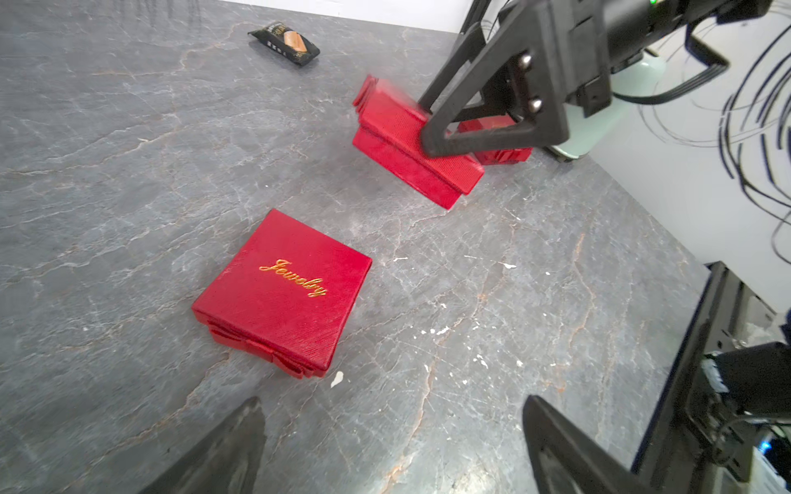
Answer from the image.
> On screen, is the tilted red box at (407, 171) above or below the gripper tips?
above
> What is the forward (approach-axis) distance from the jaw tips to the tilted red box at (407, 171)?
4.8 in
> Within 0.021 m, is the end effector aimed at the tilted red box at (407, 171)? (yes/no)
no
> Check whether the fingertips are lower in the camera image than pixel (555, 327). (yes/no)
yes
